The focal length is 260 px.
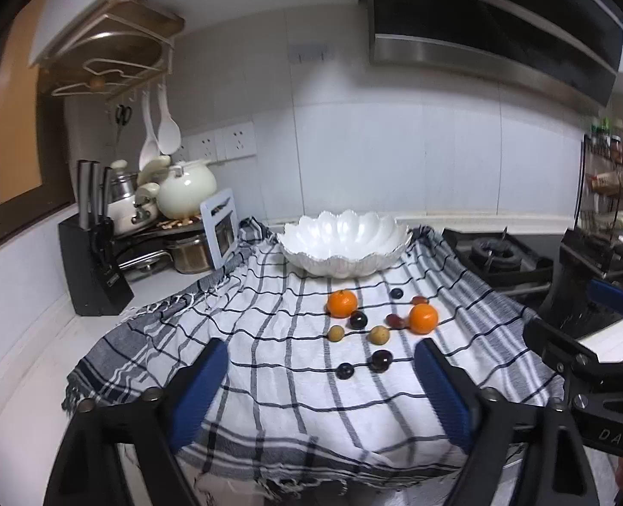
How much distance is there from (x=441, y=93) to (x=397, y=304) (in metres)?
0.577

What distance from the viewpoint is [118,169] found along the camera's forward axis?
1.761 feet

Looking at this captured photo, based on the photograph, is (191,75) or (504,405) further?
(191,75)

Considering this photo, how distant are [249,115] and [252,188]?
20.2 centimetres

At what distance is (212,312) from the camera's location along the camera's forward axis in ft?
1.461

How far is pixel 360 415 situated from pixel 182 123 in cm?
78.6

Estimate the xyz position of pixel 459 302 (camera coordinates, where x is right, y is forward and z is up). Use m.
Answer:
(0.245, 0.382, -0.080)

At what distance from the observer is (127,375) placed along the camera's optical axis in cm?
30.0

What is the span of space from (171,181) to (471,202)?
810 mm

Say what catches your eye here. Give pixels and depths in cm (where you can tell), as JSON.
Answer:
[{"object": "knife block", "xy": [94, 273], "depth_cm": 41.3}, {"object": "white bowl", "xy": [345, 248], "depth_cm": 63.7}, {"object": "cloth", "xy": [281, 389], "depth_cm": 28.3}, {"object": "small dark berry", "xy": [395, 294], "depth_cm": 43.2}, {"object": "counter", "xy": [28, 372]}]

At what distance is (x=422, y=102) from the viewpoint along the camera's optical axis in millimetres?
574

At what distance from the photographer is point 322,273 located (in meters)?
0.493

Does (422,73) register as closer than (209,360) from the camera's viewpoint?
No

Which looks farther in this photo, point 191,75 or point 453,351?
point 191,75

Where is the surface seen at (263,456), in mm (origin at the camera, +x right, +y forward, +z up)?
(-49, 200, -198)

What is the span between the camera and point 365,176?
674 millimetres

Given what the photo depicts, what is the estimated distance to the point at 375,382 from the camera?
0.281 meters

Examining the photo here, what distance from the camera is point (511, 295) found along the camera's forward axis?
37.5 cm
